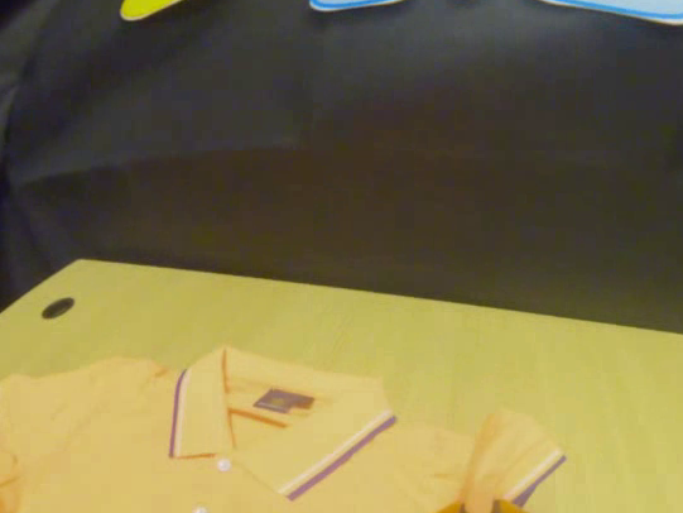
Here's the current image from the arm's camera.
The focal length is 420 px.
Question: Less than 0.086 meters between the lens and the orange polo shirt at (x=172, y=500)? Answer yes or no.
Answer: No

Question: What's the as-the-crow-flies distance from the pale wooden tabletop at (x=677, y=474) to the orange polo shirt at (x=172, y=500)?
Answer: Approx. 0.341 meters

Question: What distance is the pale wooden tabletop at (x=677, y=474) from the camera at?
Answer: Approx. 0.163 meters

